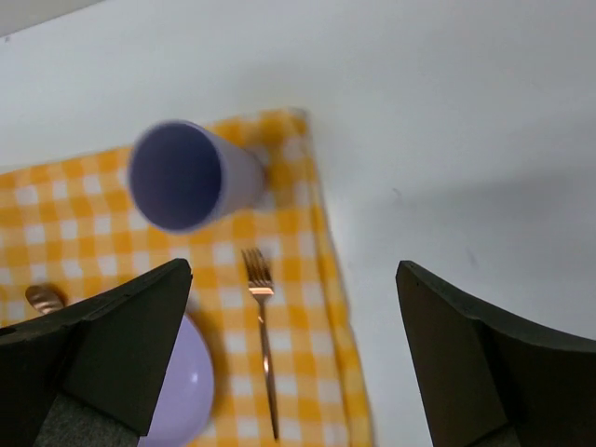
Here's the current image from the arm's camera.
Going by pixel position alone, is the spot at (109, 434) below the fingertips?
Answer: Yes.
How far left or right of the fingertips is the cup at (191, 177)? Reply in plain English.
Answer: Compared with the fingertips, the cup at (191, 177) sits off to the side by 0.104 m to the left.
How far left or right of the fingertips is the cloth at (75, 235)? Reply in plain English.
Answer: Compared with the fingertips, the cloth at (75, 235) sits off to the side by 0.281 m to the left.
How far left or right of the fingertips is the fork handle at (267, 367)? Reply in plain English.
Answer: Compared with the fingertips, the fork handle at (267, 367) sits off to the side by 0.037 m to the left.
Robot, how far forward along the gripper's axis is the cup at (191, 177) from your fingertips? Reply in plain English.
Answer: Only counting the approach direction, the cup at (191, 177) is forward of the fingertip plane by 0.172 m.
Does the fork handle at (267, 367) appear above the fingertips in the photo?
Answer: No.
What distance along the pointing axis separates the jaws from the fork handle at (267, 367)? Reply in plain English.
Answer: The fork handle at (267, 367) lies ahead of the gripper tips, along the gripper axis, by 0.053 m.
